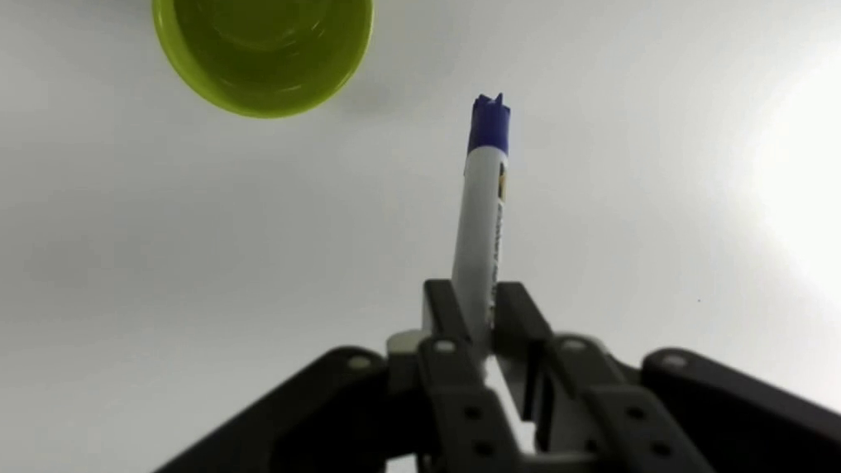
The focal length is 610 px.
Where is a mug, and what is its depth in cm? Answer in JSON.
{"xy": [262, 88], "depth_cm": 27.4}
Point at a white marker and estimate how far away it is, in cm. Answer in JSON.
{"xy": [477, 215], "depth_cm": 18.4}
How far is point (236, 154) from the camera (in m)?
0.360
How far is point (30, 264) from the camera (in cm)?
37.6
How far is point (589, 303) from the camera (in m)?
0.467
